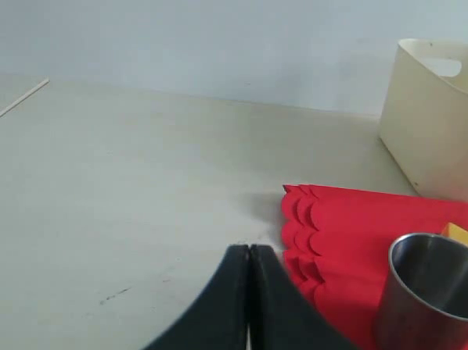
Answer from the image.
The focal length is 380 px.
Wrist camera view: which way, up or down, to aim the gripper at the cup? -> Move the hand down.
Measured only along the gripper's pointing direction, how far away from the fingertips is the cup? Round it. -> Close to 0.12 meters.
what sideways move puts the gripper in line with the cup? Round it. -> Maybe 0.13 meters right.
